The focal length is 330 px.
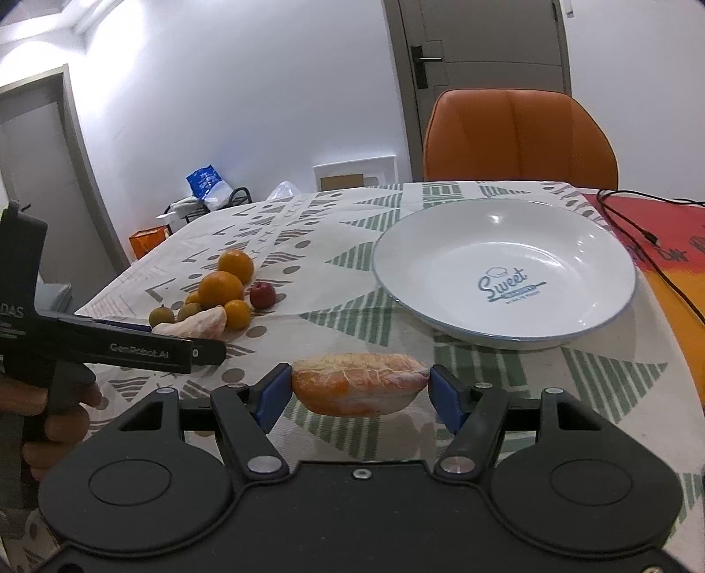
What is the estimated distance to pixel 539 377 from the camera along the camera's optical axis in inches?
6.76

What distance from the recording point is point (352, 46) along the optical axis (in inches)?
52.10

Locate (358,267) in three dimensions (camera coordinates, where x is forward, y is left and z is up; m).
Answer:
(0.308, 0.004, 0.022)

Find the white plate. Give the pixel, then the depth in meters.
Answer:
(441, 260), 0.284 meters

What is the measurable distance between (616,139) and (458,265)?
1234 mm

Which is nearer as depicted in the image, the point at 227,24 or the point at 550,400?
the point at 550,400

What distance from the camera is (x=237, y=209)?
594 millimetres

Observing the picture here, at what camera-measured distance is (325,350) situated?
0.225 metres

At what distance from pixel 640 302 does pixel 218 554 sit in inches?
10.82

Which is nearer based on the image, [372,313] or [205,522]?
[205,522]

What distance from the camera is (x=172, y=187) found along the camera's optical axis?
6.596 feet

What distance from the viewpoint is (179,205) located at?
1.851 meters

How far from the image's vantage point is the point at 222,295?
0.267m

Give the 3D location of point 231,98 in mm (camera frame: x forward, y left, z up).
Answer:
(1588, 770, 1131)

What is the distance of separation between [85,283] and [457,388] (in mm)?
2988

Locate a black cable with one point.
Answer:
(635, 225)

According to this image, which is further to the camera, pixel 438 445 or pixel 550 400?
pixel 438 445

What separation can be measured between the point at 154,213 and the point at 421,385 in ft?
8.872

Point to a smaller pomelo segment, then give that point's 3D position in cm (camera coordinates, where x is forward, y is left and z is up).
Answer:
(359, 390), at (12.8, 0.1, -4.0)

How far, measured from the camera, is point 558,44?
1053mm

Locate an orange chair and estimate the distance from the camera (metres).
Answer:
(520, 137), 0.655 metres
